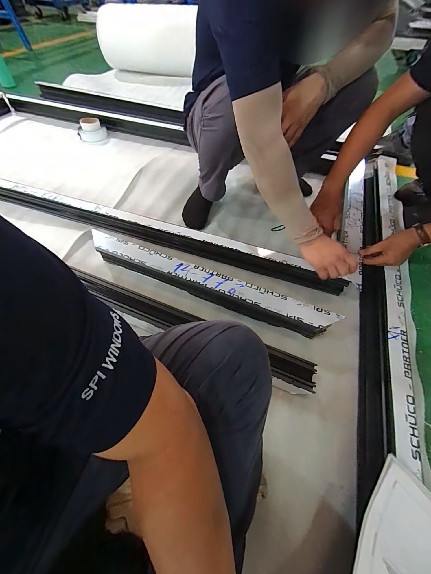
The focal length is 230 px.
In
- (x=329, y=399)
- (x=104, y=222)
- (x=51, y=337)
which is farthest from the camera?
(x=104, y=222)

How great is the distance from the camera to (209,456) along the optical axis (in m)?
0.249

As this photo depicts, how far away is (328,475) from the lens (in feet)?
1.464

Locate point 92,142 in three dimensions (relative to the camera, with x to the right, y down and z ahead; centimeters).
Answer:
(-63.1, -74.4, 118.8)

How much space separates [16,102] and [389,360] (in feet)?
6.812

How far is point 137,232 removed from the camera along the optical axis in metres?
0.786

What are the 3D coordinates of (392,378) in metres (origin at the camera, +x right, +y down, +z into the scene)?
(0.382, 0.197, 0.500)

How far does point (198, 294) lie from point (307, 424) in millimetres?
408

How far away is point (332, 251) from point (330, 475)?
472mm

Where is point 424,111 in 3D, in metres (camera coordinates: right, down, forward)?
(0.546, -0.459, 0.604)

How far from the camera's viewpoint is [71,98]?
4.496ft

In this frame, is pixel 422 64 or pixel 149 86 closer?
pixel 422 64

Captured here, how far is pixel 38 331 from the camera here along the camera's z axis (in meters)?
0.151

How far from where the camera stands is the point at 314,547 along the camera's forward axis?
1.197 ft

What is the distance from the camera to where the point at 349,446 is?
0.486 m

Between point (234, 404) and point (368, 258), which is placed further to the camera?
point (368, 258)

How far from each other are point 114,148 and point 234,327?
3.913 ft

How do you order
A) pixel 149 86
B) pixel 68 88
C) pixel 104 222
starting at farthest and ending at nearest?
1. pixel 149 86
2. pixel 68 88
3. pixel 104 222

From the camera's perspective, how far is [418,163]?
28.23 inches

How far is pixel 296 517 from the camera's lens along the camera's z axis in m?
0.400

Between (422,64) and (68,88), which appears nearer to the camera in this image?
(422,64)

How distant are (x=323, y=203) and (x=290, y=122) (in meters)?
0.226

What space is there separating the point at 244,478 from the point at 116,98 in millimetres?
1799
